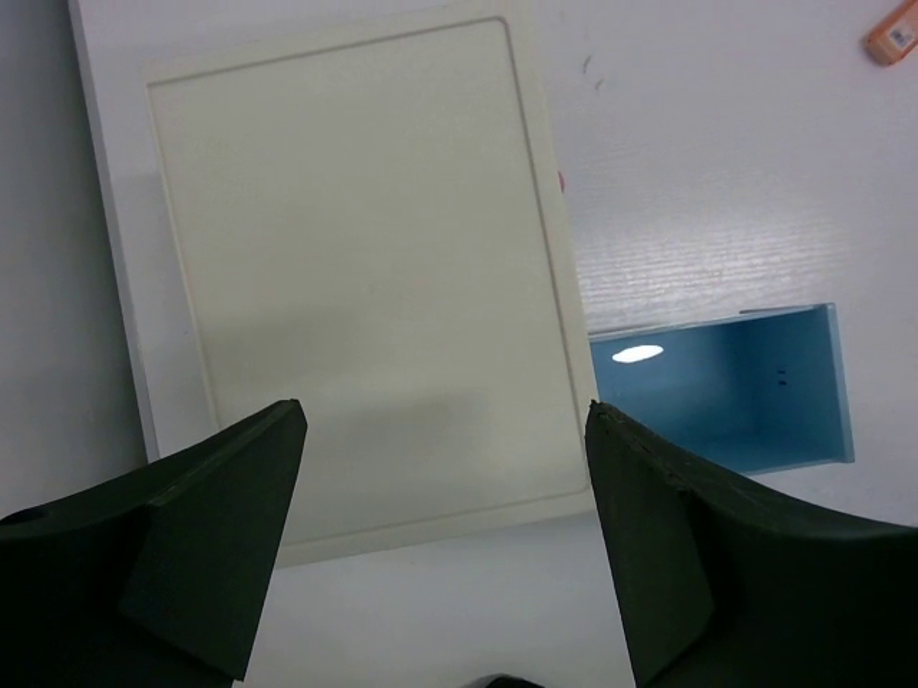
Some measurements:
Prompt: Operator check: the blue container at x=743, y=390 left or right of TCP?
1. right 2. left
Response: 1

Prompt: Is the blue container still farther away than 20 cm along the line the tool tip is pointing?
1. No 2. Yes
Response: 1

